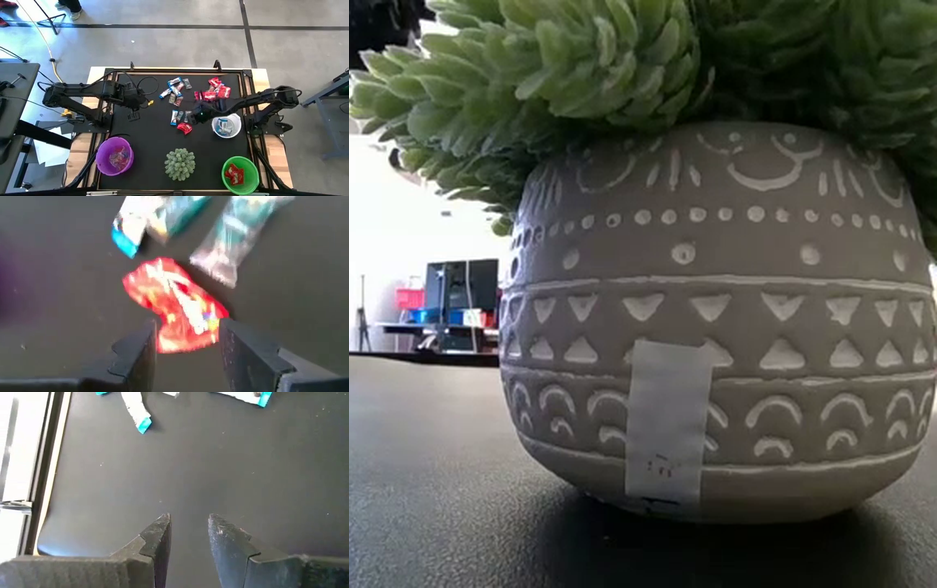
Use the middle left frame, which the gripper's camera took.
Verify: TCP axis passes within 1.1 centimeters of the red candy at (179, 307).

nope

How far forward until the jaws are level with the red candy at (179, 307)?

6.5 centimeters

